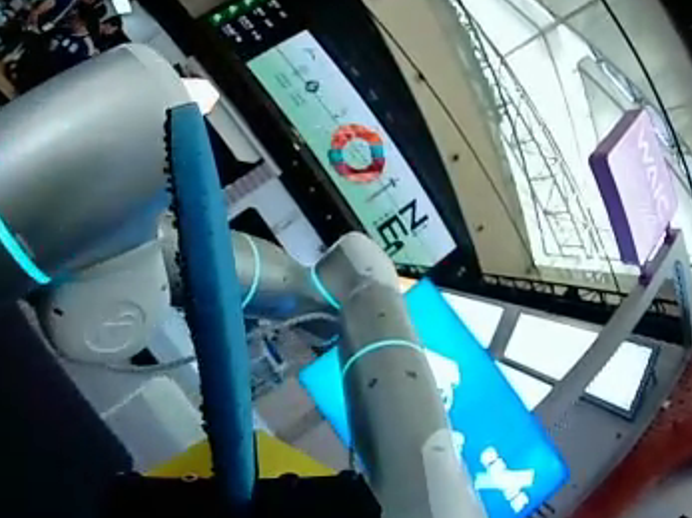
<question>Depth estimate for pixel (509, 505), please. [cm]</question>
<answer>133.2 cm</answer>
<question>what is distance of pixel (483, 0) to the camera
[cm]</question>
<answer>502.9 cm</answer>
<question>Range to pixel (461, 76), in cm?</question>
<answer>603.4 cm</answer>
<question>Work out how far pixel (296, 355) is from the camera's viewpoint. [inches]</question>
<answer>234.9 in</answer>
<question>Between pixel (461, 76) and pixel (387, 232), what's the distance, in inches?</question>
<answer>115.0 in</answer>
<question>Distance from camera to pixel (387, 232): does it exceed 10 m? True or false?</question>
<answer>False</answer>
